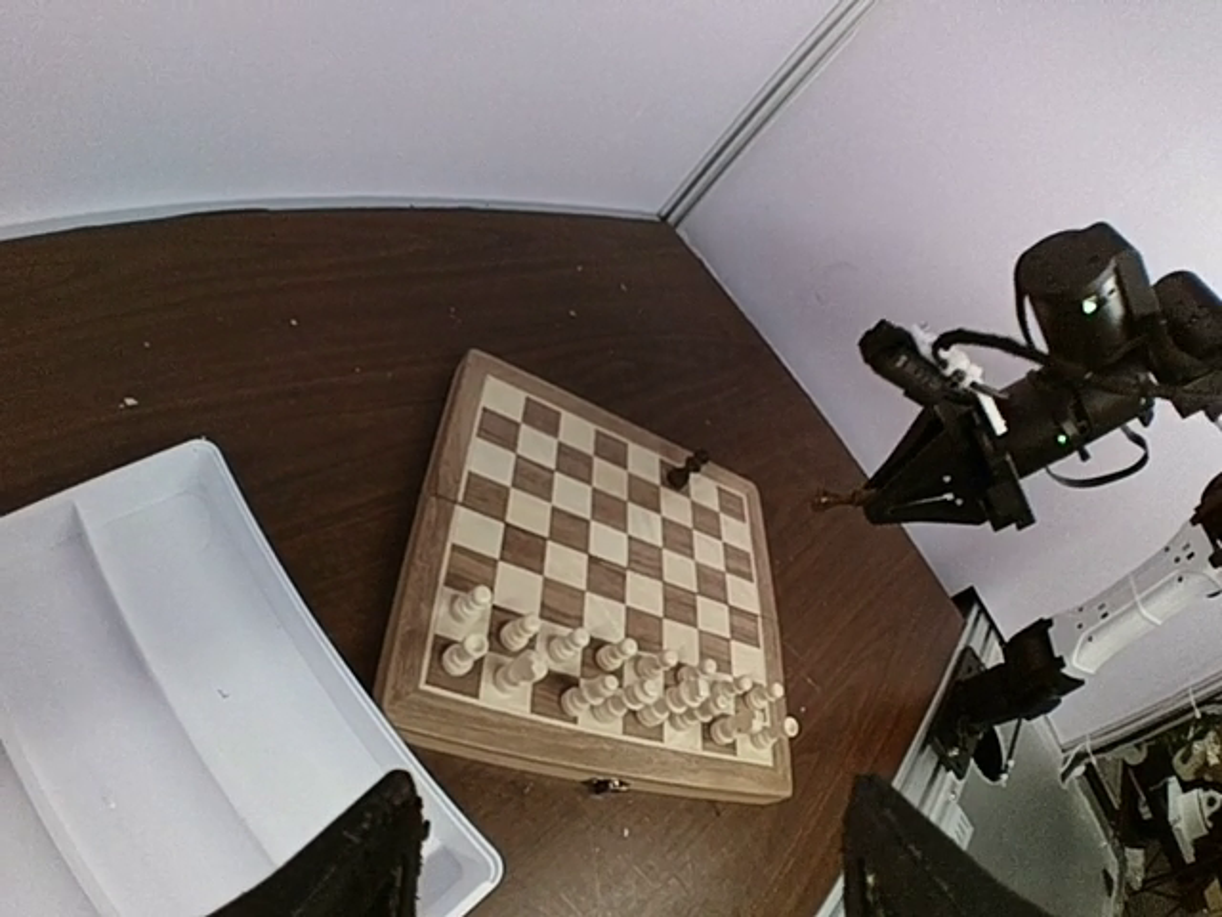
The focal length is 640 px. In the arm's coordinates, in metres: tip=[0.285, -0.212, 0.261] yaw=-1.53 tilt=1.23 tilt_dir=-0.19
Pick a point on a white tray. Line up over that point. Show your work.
White tray: at (188, 730)
Spot straight below the gripper: (352, 878)
Offset right in the picture ~ -0.095 m
Offset up in the picture ~ 0.047 m
Picture right, in the arm's axes = (cos(yaw), sin(yaw)) = (cos(-1.53), sin(-1.53)) = (0.041, -0.999)
Picture up, in the arm's axes = (-sin(yaw), cos(yaw)) = (0.999, 0.041)
Move = offset right * picture right + offset up * picture up = -0.095 * (0.041, -0.999) + 0.047 * (0.999, 0.041) = (0.043, 0.097) m
Goal = tip + move = (0.285, -0.212) + (0.043, 0.097) = (0.328, -0.115) m
Length of the move = sqrt(0.043**2 + 0.097**2) = 0.106 m
Lined up already (within 0.02 m)? 0.106 >= 0.02, so no
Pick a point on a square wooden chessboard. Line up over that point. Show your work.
Square wooden chessboard: at (548, 507)
Spot straight below the gripper: (352, 878)
Offset right in the picture ~ 0.073 m
Offset up in the picture ~ 0.249 m
Picture right, in the arm's axes = (cos(yaw), sin(yaw)) = (cos(-1.53), sin(-1.53)) = (0.041, -0.999)
Picture up, in the arm's axes = (-sin(yaw), cos(yaw)) = (0.999, 0.041)
Move = offset right * picture right + offset up * picture up = 0.073 * (0.041, -0.999) + 0.249 * (0.999, 0.041) = (0.252, -0.063) m
Goal = tip + move = (0.285, -0.212) + (0.252, -0.063) = (0.537, -0.275) m
Length of the move = sqrt(0.252**2 + (-0.063)**2) = 0.260 m
Lined up already (within 0.02 m)? 0.260 >= 0.02, so no
